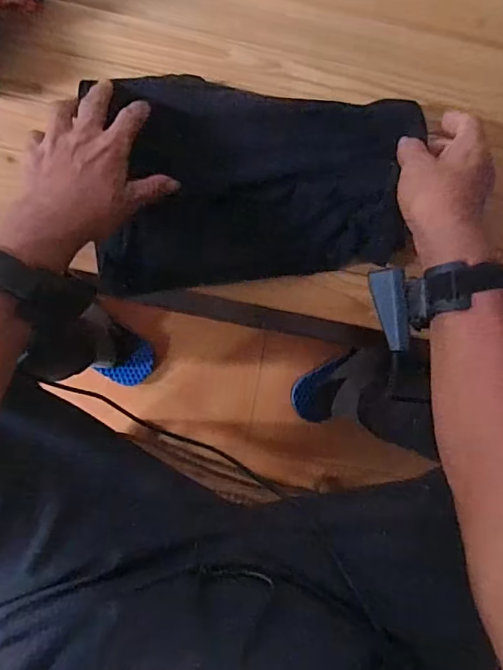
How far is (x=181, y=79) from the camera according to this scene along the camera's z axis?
0.465m

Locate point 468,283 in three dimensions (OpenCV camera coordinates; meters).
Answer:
(0.156, -0.037, 0.358)

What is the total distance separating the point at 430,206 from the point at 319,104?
0.159 m

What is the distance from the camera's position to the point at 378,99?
46.7 centimetres

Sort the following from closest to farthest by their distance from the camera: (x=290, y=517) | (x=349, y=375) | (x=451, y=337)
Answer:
(x=451, y=337), (x=290, y=517), (x=349, y=375)

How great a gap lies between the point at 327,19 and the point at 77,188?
0.988 feet

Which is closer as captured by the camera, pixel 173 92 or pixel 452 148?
pixel 452 148

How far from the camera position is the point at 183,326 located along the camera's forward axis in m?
0.839

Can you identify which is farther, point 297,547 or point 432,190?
point 297,547

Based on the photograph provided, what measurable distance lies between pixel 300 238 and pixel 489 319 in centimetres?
18.6

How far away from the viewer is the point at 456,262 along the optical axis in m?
0.362

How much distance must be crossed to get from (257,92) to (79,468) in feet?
1.226

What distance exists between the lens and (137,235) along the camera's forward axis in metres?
0.459

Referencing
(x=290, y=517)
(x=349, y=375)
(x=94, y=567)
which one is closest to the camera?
(x=94, y=567)

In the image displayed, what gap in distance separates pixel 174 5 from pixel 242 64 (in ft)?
0.285

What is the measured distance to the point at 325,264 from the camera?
466mm

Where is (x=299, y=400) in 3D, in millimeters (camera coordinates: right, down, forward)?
(78, 107, 813)

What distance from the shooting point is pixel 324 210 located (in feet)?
1.523

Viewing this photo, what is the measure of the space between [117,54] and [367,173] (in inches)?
10.07

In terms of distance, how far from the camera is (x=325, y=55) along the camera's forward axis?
1.561 ft

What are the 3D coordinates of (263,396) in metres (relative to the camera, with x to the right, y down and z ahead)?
(0.020, 0.104, 0.839)

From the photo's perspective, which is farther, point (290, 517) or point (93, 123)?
point (290, 517)

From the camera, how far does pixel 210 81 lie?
0.468m
